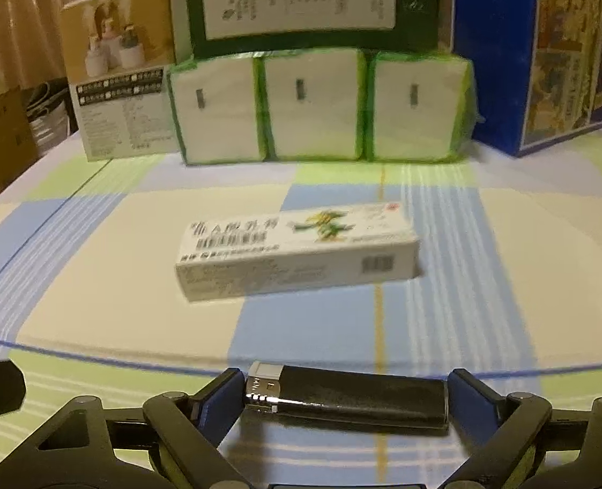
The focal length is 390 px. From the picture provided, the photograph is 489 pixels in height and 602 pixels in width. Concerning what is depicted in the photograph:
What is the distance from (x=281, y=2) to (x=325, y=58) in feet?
0.189

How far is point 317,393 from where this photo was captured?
0.135 meters

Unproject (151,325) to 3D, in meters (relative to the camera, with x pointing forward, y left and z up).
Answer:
(0.201, 0.080, -0.041)

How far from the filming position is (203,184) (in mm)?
326

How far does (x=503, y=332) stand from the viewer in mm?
176

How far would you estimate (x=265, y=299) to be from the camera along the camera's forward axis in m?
0.209

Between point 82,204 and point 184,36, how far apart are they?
177 mm

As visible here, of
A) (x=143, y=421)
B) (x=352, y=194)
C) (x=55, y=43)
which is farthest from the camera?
(x=55, y=43)

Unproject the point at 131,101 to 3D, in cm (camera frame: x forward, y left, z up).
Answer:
(35.9, 17.1, 14.3)

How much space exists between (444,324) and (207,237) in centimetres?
13.1

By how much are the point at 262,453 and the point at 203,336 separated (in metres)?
0.071

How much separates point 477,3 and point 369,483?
1.242ft

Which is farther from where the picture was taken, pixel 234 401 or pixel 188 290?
pixel 188 290

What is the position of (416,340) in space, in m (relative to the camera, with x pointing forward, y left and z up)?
(0.178, -0.053, -0.044)

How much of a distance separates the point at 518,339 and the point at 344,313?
8.8cm

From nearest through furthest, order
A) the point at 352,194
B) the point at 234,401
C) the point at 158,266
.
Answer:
the point at 234,401
the point at 158,266
the point at 352,194

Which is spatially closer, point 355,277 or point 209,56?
point 355,277

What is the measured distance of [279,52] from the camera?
29.1 cm

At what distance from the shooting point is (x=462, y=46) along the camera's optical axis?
0.333m

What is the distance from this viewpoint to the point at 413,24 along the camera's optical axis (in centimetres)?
26.9

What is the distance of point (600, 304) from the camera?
0.180 metres

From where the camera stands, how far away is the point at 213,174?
13.36 inches

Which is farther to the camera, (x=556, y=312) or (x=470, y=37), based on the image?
(x=470, y=37)
